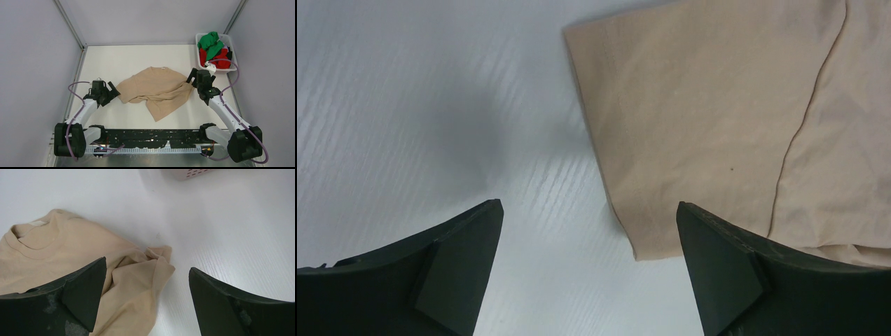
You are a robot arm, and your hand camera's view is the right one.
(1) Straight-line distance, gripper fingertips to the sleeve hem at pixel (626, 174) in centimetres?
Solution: 5.9 centimeters
